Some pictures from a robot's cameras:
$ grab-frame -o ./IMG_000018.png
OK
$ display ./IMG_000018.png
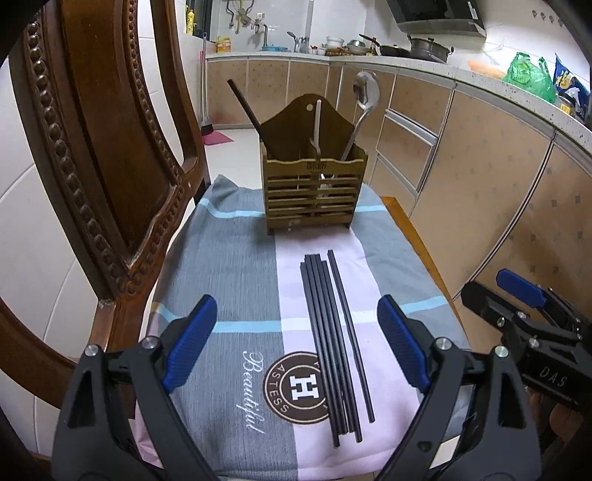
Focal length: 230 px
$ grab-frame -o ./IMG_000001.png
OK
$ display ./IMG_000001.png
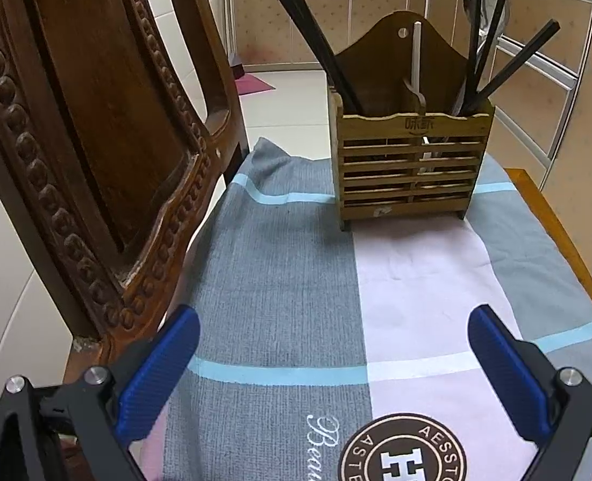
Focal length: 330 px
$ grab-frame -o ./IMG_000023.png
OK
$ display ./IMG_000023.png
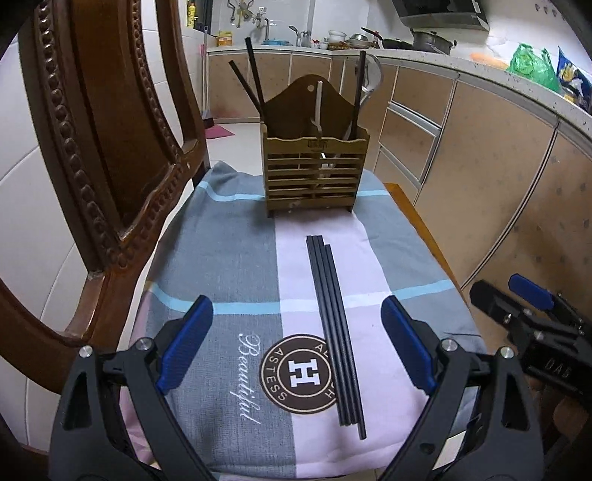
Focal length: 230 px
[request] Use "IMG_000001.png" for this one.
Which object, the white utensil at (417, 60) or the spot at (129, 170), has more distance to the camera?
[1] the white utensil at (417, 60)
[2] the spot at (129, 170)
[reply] 1
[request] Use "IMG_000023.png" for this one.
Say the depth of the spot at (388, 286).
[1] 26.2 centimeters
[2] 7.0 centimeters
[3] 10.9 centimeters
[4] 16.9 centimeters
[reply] 1
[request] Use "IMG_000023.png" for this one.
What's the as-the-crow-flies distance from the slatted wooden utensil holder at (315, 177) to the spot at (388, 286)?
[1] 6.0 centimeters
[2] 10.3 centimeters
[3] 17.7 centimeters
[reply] 3
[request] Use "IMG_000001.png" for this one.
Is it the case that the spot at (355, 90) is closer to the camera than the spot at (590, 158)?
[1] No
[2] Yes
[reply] 2
